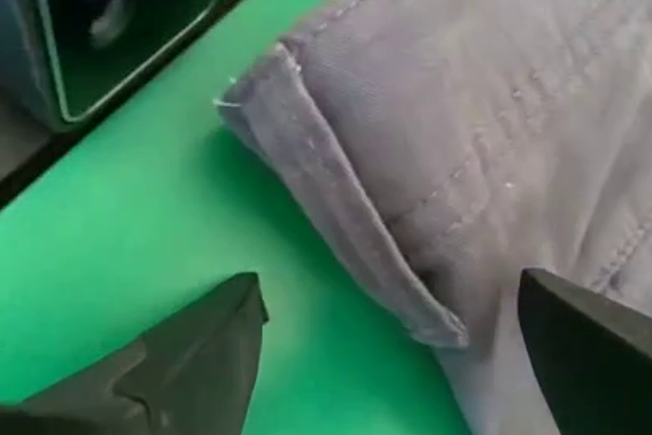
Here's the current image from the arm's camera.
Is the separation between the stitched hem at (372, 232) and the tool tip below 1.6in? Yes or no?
Yes
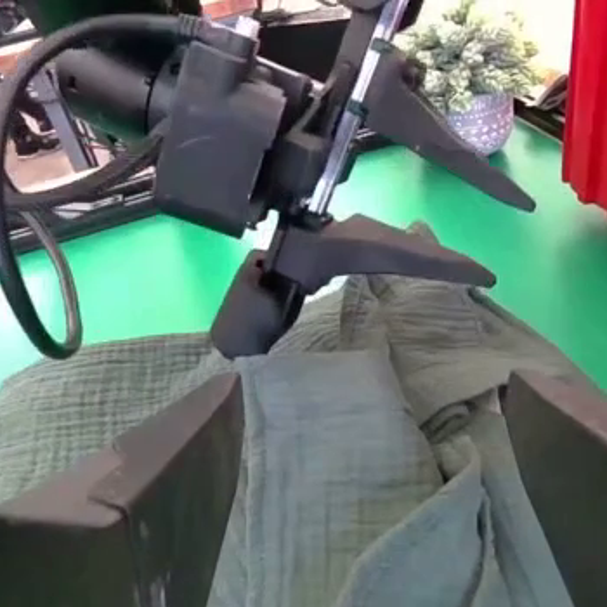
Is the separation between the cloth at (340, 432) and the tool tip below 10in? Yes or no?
Yes
